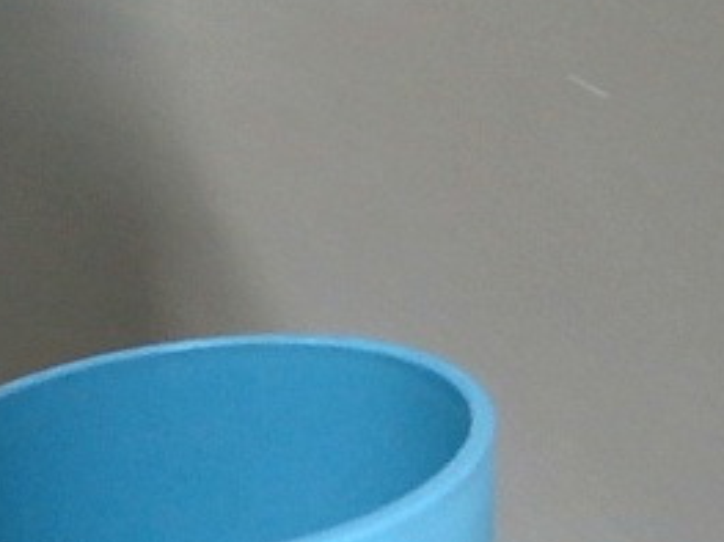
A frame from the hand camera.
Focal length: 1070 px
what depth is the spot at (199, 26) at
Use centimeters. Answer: 28.0 cm, roughly.
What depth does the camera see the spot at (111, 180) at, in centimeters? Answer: 27.6 cm or so.
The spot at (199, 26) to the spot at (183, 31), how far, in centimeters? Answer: The distance is about 0.5 cm.
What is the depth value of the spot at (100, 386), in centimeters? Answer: It's 16.5 cm away.
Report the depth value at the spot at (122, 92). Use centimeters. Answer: 27.7 cm from the camera.
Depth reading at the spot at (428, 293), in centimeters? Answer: Around 28.7 cm.
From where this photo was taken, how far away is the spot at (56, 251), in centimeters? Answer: The spot at (56, 251) sits about 27.3 cm away.
